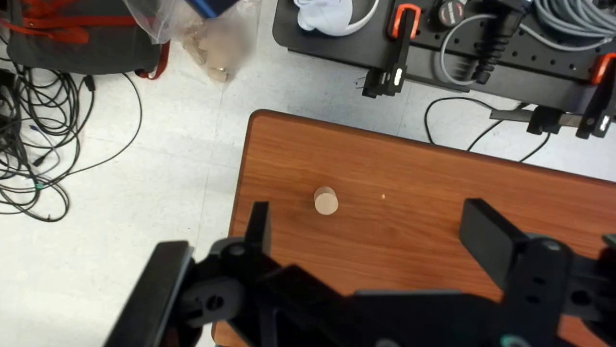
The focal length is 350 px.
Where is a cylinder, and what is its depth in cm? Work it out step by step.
Location: (327, 203)
Endpoints: (314, 202), (337, 199)
Apparent size = sqrt((337 - 314)^2 + (202 - 199)^2) = 23 px
True size ≈ 2.9 cm
Distance = focal length * true size / apparent size = 350 * 2.9 / 23 = 44.1 cm
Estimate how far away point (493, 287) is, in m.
0.511
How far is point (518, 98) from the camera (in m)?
0.473
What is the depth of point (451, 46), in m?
0.445
